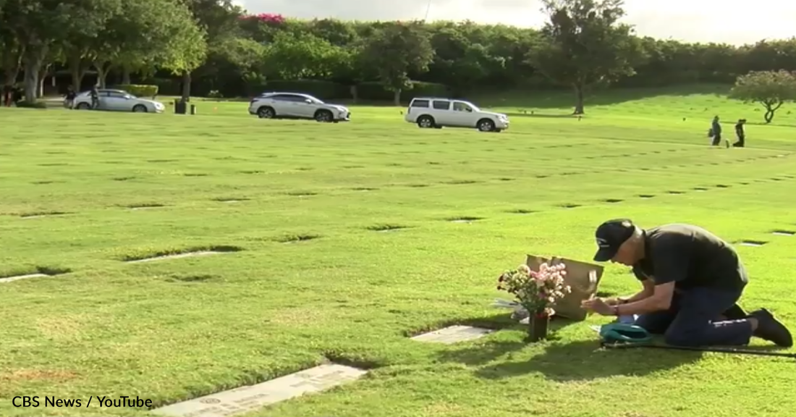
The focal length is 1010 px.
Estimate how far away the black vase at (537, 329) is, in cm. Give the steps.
Edge pixels: (536, 313), (536, 341)
True span ~ 19.1 cm
Apparent span = 341 - 313 = 28 px
Depth = focal length * true span / apparent span = 1010 * 19.1 / 28 = 689.0 cm
